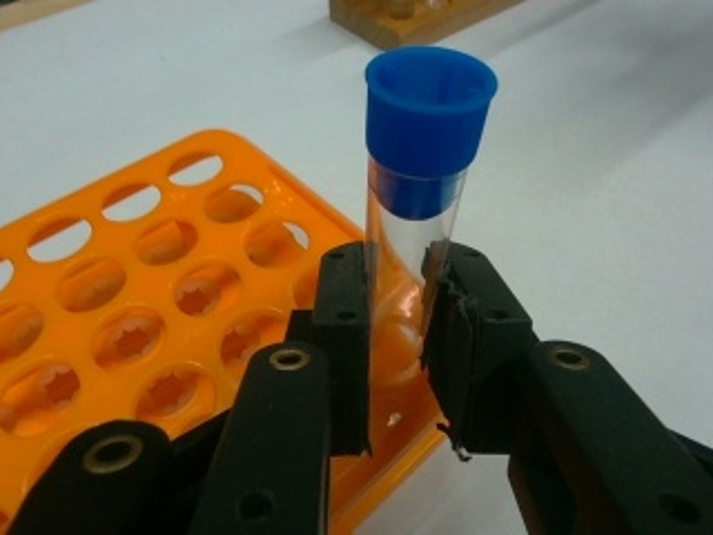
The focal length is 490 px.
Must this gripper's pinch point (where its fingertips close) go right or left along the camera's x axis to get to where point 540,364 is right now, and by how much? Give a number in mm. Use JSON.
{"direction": "right", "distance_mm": 18}

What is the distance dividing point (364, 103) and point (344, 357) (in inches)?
8.26

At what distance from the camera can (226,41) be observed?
304 millimetres

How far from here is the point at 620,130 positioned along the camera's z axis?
241 mm

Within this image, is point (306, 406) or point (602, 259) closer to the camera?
point (306, 406)

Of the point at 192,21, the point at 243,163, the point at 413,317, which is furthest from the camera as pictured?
the point at 192,21

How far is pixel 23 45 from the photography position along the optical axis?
1.009ft

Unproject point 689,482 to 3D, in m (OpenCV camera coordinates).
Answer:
(0.034, 0.022, 0.049)

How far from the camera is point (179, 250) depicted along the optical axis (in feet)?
0.456

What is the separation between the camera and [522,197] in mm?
213

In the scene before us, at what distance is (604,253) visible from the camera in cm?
19.3

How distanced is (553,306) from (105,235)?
0.152 m

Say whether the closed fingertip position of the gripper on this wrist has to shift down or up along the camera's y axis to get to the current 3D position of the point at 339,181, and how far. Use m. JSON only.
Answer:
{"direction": "up", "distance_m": 0.047}

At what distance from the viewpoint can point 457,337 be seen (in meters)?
0.079

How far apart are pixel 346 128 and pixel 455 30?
11.6cm

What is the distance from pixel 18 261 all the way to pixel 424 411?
0.118 metres

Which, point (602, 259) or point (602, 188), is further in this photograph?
point (602, 188)

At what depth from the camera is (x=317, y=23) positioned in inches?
12.46

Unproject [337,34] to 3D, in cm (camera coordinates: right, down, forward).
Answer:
(-1.2, -14.8, 30.6)

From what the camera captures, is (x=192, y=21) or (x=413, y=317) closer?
(x=413, y=317)

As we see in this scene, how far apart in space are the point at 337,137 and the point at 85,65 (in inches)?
6.76

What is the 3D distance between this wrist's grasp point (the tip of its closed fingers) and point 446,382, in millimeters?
33

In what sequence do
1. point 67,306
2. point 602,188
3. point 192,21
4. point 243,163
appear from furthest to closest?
1. point 192,21
2. point 602,188
3. point 243,163
4. point 67,306

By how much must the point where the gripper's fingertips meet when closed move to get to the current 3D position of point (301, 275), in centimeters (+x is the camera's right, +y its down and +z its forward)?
(-2.4, -0.6, 1.5)

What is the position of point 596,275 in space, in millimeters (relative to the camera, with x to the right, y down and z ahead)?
(92, 3, 186)

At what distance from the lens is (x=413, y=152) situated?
2.09 inches
